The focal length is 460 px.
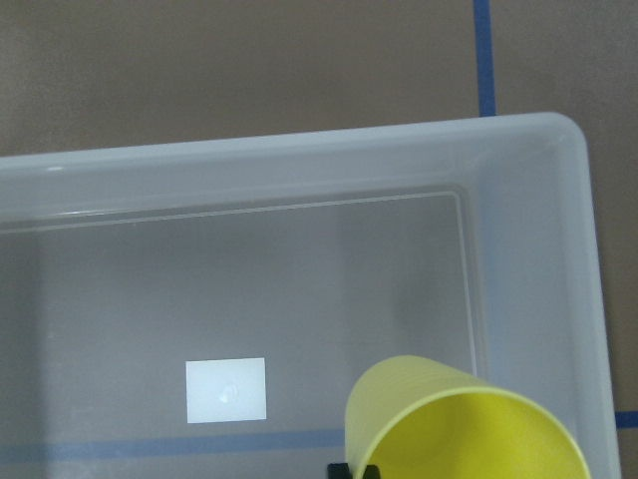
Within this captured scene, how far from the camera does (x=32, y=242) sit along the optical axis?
0.264m

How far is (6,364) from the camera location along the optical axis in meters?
0.258

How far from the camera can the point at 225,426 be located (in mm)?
263

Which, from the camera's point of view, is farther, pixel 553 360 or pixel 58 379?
pixel 58 379

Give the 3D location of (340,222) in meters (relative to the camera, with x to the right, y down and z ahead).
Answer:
(0.012, -0.012, 0.271)

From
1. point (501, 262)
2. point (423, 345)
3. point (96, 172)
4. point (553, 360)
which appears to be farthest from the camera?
point (423, 345)

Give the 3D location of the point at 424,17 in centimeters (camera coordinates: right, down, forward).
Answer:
(6.3, -13.5, 27.8)

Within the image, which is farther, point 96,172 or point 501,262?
point 501,262

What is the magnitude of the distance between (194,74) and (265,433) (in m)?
0.212

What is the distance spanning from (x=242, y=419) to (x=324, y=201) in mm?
133

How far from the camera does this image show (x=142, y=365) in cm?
26.1

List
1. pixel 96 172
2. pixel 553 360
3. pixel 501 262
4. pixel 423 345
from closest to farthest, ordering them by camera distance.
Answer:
pixel 96 172 → pixel 553 360 → pixel 501 262 → pixel 423 345

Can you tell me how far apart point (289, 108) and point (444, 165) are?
0.096 m

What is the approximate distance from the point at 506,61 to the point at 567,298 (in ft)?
0.529

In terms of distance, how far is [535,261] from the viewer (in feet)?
0.690

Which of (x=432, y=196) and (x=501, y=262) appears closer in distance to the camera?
(x=501, y=262)

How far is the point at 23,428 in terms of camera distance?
0.256m

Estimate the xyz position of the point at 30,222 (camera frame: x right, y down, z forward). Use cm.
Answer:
(-16.5, -1.2, 26.4)

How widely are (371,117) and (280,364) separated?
0.154 meters

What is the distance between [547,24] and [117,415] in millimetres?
341

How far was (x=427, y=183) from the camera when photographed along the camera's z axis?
27.3 centimetres

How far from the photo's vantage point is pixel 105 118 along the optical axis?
27.0 centimetres

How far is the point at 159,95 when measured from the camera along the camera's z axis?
0.890ft
